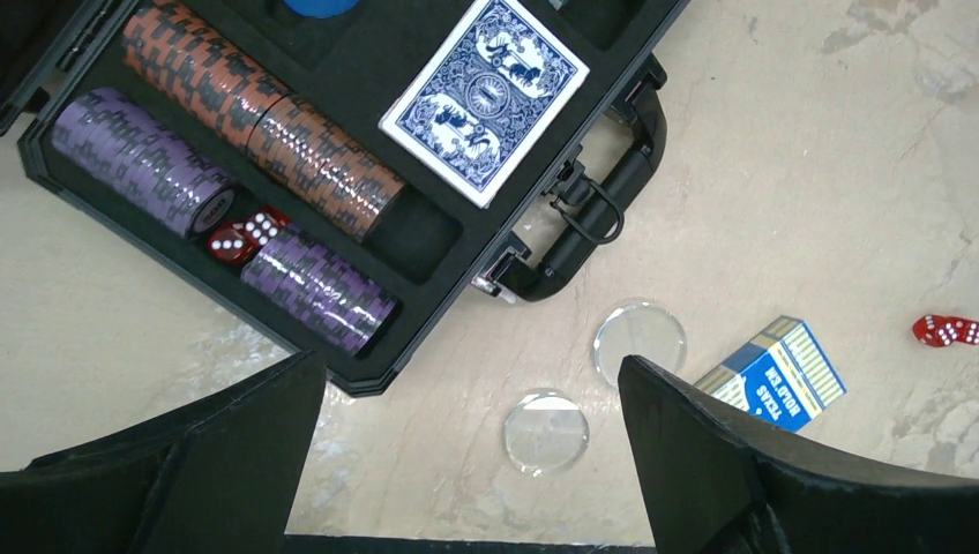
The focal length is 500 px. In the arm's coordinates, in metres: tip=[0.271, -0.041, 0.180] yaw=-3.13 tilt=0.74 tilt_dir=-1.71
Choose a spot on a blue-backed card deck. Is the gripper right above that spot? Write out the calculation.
Blue-backed card deck: pixel (470, 115)
Where the gripper would land: (451, 299)
Gap right in the image ≈ 0.009 m
Gap up in the image ≈ 0.094 m
Image right, in the arm's axes = (cos(yaw), sin(yaw)) = (cos(-3.13), sin(-3.13)) = (-1.000, -0.012)
Image up, in the arm's axes = (-sin(yaw), cos(yaw)) = (0.012, -1.000)
Move = gap right · image right + gap up · image up = 0.009 · (-1.000, -0.012) + 0.094 · (0.012, -1.000) = (-0.008, -0.094) m
Target = tip + move = (0.271, -0.041) + (-0.008, -0.094) = (0.263, -0.135) m
Distance to move = √((-0.008)² + (-0.094)²) = 0.094 m
Lined up (within 0.02 m)? 0.094 ≥ 0.02, so no
